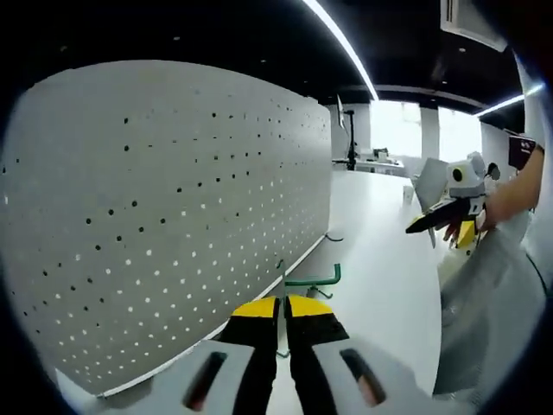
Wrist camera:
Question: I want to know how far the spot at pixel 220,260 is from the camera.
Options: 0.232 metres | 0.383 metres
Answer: 0.232 metres

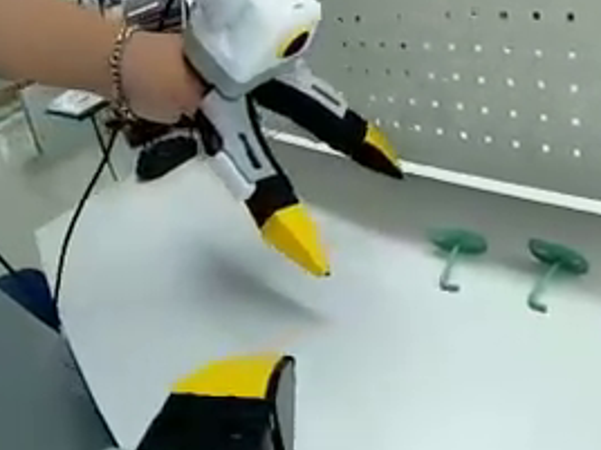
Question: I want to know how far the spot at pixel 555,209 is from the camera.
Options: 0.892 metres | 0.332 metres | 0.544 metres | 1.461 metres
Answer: 0.332 metres

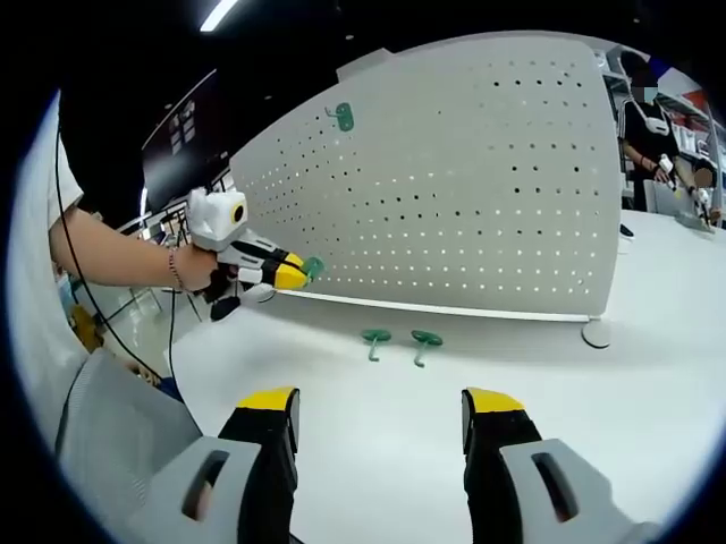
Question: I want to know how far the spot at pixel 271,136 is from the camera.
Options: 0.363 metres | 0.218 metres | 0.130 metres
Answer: 0.363 metres

